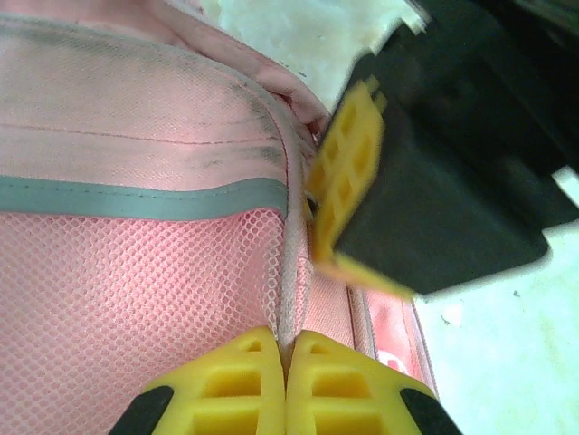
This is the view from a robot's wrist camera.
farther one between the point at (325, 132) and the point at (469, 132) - The point at (325, 132).
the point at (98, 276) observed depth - 4.1 inches.
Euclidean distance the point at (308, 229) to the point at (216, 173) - 1.4 inches.
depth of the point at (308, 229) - 4.4 inches.
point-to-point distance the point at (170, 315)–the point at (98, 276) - 0.9 inches.
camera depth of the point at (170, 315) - 4.1 inches.
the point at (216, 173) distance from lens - 4.6 inches.
